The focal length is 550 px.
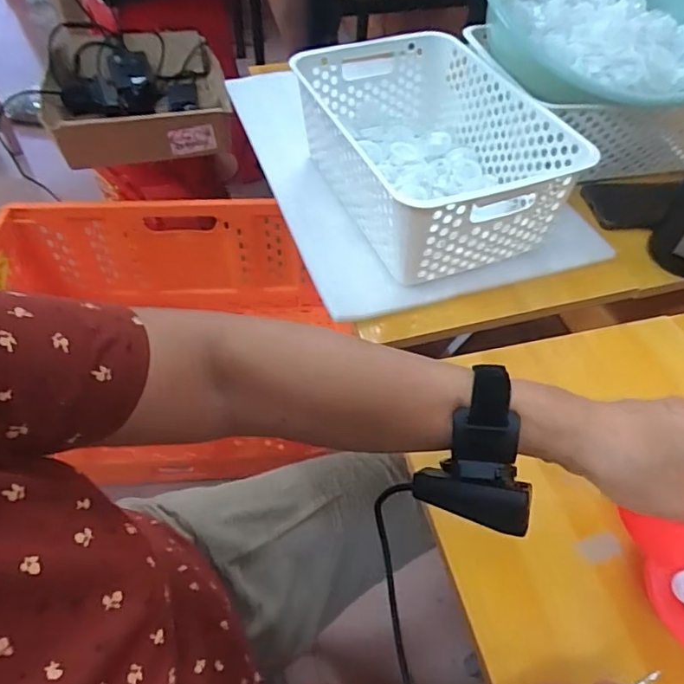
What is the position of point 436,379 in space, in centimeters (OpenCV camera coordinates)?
(5.3, 2.1, 30.6)

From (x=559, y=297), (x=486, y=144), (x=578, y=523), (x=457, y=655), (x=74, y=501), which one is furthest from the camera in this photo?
(x=457, y=655)

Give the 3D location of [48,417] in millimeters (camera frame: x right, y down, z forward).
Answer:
(-129, 33, 240)

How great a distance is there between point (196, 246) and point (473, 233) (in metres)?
0.643

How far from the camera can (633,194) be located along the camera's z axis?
632 mm

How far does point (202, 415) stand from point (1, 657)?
0.464 feet

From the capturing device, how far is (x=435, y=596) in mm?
809

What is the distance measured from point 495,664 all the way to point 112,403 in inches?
11.31

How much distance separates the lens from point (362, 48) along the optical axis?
0.640m

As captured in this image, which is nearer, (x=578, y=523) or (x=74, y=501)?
(x=74, y=501)

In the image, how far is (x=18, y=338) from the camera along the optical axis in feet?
0.774

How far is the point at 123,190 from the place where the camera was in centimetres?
103.4

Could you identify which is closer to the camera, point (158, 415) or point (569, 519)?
point (158, 415)

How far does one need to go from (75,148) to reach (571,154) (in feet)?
2.372

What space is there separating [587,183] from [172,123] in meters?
0.630

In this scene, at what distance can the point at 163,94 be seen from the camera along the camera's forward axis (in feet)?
3.334

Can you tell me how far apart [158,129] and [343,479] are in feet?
2.142

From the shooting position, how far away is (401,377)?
1.010 feet

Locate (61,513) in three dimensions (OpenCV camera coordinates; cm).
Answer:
(-12.3, 7.6, 24.0)

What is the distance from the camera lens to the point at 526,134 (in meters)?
0.572

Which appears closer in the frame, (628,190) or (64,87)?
(628,190)

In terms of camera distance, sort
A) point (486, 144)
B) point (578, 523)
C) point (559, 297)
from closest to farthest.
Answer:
point (578, 523), point (559, 297), point (486, 144)

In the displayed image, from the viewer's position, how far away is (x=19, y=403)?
0.750ft
